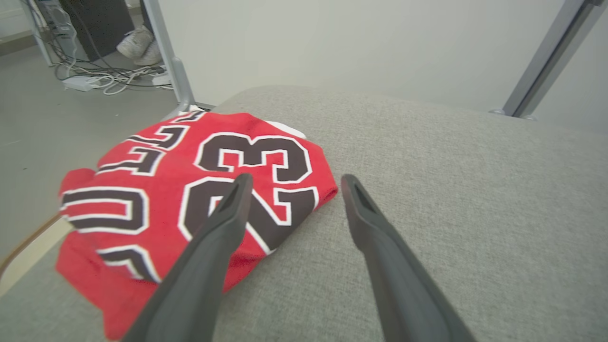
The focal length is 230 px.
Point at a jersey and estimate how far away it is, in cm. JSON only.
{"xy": [142, 189], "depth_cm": 12.7}
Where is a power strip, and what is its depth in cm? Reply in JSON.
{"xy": [95, 79], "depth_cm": 115.1}
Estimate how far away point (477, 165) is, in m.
0.207
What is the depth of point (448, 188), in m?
0.185
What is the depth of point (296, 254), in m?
0.148
